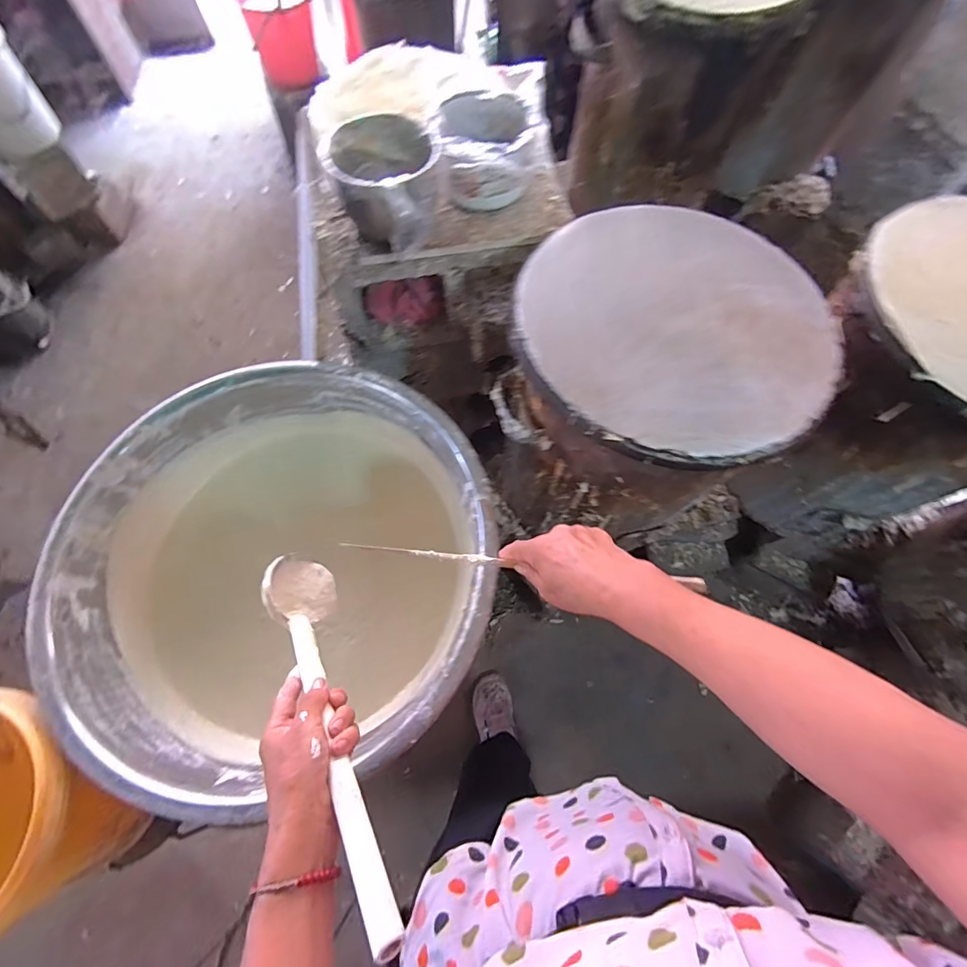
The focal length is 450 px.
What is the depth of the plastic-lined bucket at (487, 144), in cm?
65.7
